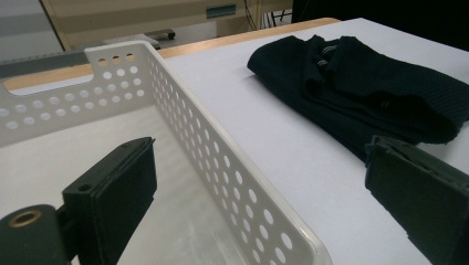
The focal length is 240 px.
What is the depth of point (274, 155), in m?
0.257
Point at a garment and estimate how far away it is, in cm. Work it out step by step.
Pixel: (366, 95)
Opposite edges: (252, 55), (453, 137)
Span in pixels = √((453 - 252)² + (137 - 55)²) = 217 px
Actual span ≈ 25.4 cm
Depth = focal length × actual span / span in pixels = 240 × 25.4 / 217 = 28.1 cm
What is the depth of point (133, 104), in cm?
30.3
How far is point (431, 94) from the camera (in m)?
0.254
